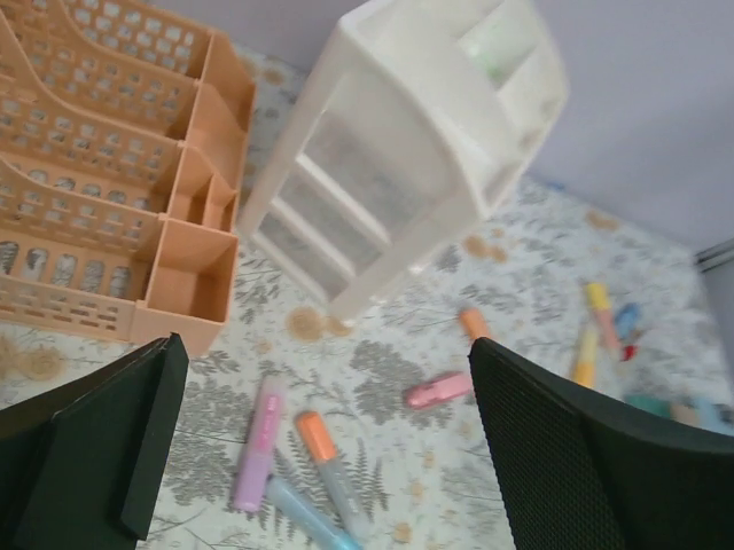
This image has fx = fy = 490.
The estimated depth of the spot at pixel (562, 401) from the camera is 9 cm.
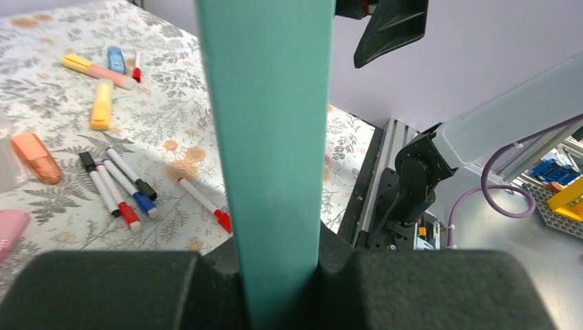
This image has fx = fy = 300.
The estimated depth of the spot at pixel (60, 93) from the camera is 45 cm.
